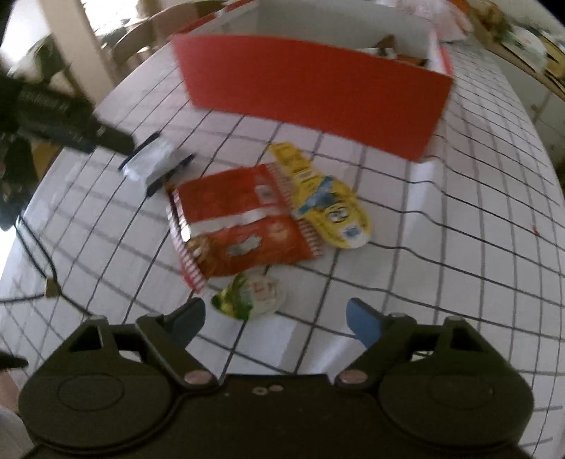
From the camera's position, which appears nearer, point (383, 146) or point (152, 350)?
point (152, 350)

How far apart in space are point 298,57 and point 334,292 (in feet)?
0.633

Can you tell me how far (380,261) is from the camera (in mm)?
194

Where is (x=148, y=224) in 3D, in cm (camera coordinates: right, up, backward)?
(-12.0, 1.4, -22.3)

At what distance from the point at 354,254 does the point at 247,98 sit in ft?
0.638

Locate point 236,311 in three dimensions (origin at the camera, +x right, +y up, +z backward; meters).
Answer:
(-0.028, -0.048, -0.170)

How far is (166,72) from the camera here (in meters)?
0.357

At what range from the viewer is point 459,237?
198mm

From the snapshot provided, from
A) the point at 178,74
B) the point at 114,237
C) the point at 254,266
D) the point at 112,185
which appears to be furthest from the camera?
the point at 178,74

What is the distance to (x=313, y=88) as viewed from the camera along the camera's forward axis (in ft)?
0.681

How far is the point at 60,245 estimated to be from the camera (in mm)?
221

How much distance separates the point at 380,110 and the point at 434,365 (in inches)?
8.36

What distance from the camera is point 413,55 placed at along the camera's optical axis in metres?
0.275

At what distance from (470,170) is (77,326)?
43.5 cm

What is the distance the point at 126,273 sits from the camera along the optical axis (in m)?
0.203

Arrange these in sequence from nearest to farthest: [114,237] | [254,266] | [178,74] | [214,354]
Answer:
[214,354] → [254,266] → [114,237] → [178,74]

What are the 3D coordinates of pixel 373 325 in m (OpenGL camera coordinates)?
(0.038, -0.034, -0.096)

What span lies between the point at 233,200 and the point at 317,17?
1.093 ft

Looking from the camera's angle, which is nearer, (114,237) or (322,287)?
(322,287)

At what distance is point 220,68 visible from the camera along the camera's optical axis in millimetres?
222

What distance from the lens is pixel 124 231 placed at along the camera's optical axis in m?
0.222

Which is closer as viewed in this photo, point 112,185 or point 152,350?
point 152,350

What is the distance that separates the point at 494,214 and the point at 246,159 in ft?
0.873
